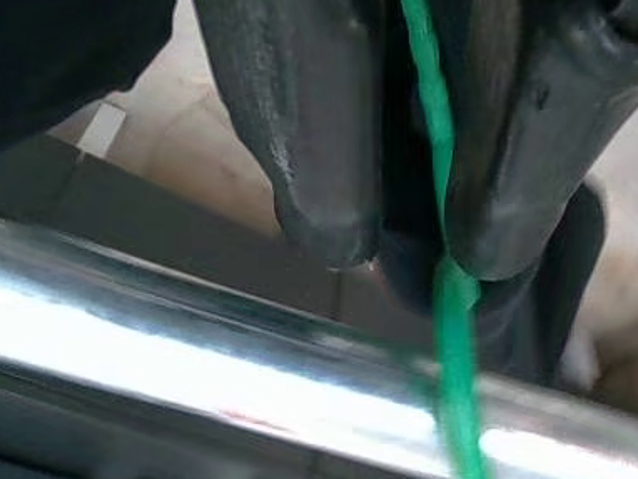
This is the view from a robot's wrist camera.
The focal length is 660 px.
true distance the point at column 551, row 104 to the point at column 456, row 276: 3.7 cm
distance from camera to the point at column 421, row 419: 9.6 cm
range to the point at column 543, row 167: 6.8 cm
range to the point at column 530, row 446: 9.6 cm
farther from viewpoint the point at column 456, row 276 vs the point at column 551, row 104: the point at column 456, row 276
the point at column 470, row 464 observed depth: 9.5 cm
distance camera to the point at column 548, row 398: 9.9 cm
